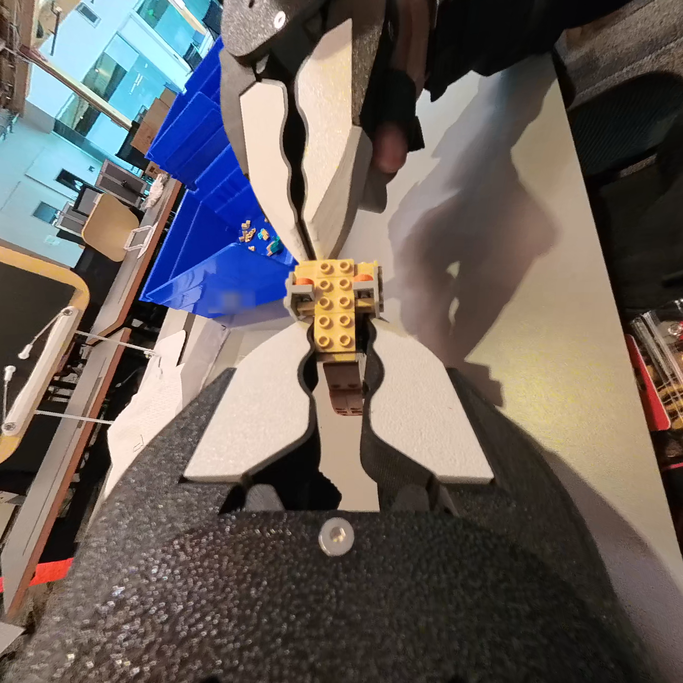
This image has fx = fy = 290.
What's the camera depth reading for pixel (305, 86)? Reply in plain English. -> I'd estimate 4.8 inches.
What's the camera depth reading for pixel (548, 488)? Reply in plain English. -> I'd estimate 2.4 inches.
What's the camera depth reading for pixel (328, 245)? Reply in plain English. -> I'd estimate 4.9 inches.
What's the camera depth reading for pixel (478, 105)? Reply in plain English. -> I'd estimate 10.2 inches.
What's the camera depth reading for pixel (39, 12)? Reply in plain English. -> I'd estimate 172.4 inches.
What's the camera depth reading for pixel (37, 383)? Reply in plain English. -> I'd estimate 18.0 inches.
